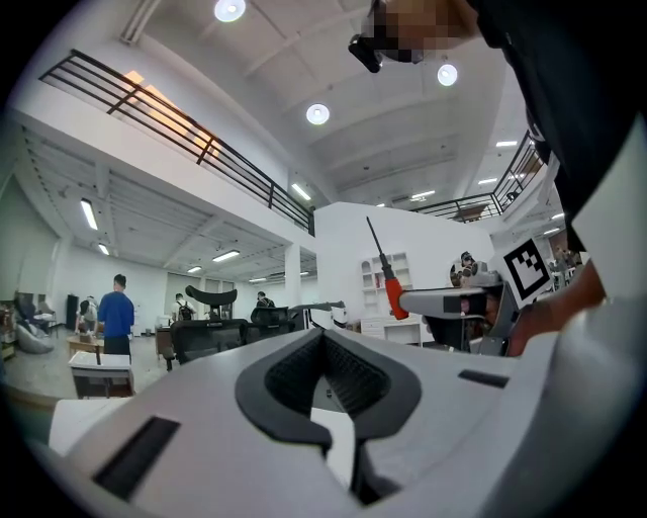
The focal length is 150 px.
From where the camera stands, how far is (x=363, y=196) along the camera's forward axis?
691.6cm

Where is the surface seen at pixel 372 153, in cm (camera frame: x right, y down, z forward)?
(180.8, -363.1, 464.3)

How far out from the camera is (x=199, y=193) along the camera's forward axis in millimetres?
1564

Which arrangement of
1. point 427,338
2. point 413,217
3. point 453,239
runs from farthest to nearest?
point 413,217 > point 453,239 > point 427,338

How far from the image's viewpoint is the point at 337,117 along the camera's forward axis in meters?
3.48

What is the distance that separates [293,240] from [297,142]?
3182mm

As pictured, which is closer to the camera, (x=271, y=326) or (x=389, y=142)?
(x=271, y=326)

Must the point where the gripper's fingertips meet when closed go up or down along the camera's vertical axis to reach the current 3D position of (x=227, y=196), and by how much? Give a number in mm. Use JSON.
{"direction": "up", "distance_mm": 915}

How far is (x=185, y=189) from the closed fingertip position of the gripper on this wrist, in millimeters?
2258

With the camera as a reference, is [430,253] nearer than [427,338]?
No

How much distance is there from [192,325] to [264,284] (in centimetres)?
642.3

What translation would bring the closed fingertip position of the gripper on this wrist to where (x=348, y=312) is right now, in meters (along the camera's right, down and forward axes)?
(0.559, 1.128, 2.961)

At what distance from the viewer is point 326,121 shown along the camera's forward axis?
3.60 m

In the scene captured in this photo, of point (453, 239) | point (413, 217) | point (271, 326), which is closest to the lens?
point (271, 326)

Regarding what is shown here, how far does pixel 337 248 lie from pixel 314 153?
3.58m

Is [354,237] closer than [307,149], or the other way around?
[354,237]

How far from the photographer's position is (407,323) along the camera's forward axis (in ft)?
7.29

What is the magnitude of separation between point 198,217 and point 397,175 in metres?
6.84

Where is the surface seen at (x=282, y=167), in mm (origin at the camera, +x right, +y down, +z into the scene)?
(-1064, -2443, 3793)

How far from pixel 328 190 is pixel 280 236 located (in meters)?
3.60

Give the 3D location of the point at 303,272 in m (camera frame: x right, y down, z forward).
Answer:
(-0.679, 0.645, 5.862)

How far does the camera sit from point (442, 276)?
245.7cm

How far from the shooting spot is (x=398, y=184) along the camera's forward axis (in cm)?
605.3

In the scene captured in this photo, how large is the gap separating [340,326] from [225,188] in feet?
9.78

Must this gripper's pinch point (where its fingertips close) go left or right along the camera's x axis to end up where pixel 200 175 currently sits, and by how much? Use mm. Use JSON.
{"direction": "left", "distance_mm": 1590}

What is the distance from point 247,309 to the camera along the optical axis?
6.51m

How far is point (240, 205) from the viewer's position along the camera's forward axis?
2.12 meters
